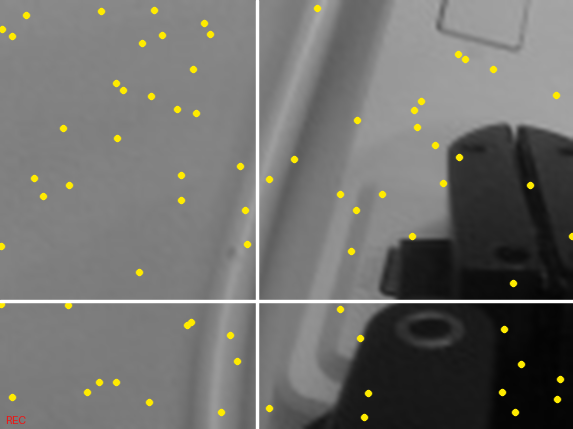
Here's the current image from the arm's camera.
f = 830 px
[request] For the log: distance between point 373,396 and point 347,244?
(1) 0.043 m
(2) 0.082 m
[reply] (1)
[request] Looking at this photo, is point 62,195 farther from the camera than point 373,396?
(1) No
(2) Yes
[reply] (2)
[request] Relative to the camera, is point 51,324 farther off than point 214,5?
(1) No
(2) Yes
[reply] (1)
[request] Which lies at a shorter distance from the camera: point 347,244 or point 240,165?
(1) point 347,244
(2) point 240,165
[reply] (1)
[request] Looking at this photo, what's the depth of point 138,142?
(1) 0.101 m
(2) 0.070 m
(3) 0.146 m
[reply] (3)
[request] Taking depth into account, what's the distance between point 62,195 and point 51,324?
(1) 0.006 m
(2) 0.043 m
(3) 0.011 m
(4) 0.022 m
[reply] (4)
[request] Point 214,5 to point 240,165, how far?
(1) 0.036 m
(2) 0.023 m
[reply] (1)
